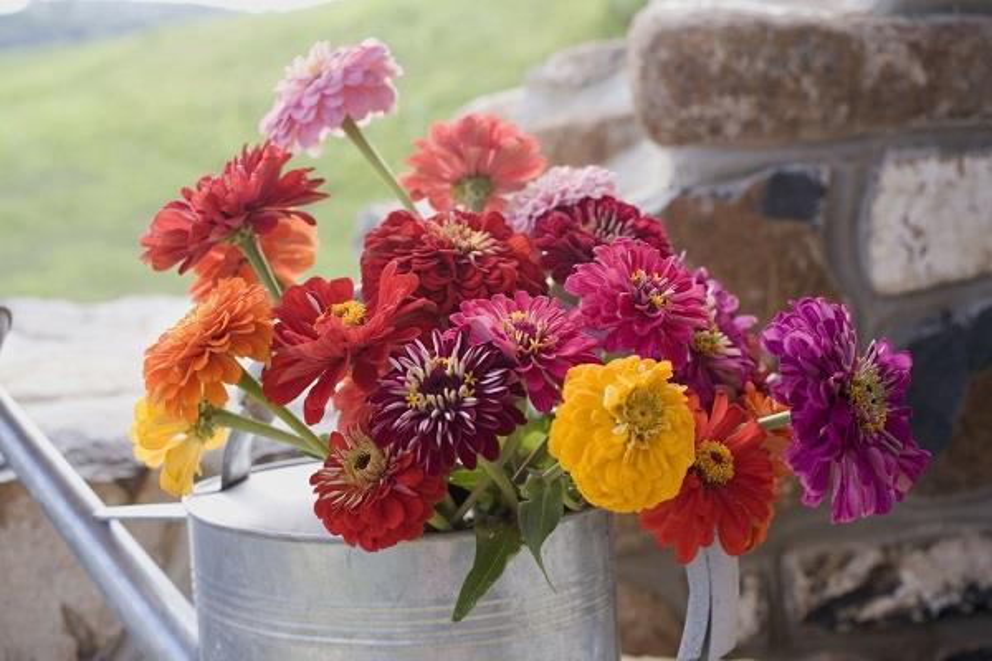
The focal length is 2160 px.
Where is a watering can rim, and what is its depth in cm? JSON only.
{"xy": [285, 504], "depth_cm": 106.0}
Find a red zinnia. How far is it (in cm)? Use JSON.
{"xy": [452, 258], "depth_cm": 99.3}
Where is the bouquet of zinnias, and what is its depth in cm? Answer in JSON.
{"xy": [503, 351], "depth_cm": 93.9}
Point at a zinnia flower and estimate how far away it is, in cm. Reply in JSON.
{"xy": [844, 410], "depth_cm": 96.0}
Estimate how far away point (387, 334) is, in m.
0.96
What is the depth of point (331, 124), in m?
1.10
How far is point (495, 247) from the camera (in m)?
1.01
